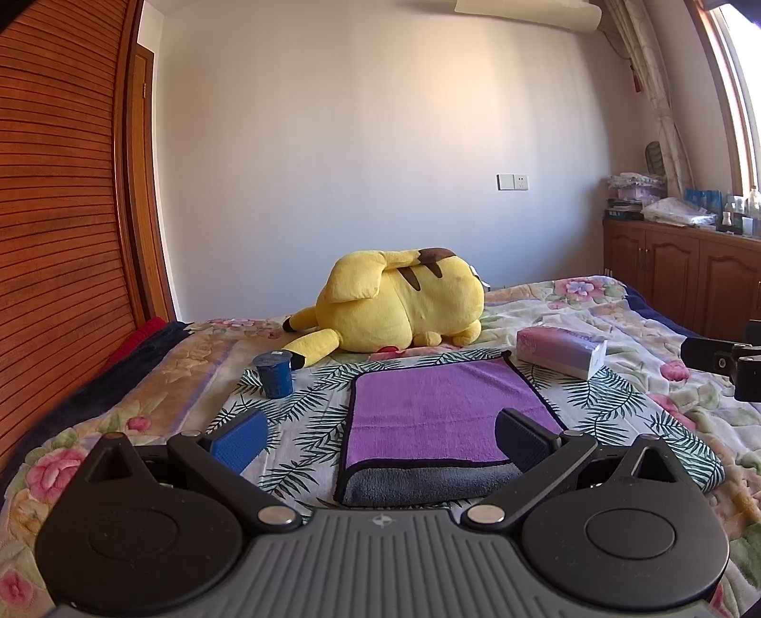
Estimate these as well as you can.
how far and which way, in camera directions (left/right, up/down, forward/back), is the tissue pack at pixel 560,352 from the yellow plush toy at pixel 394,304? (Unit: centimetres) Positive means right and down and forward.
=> [27.3, 9.0, -21.0]
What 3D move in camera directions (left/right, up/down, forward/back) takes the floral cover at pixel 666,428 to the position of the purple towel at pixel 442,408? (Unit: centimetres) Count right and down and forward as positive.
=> [-29.8, -2.2, 13.6]
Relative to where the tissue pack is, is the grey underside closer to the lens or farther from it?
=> closer
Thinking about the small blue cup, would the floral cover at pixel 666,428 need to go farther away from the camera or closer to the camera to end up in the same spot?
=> farther
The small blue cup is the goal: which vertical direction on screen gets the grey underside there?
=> up
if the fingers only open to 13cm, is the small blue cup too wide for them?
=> Nope.
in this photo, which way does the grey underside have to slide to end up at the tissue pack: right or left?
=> right
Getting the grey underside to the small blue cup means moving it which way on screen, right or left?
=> left
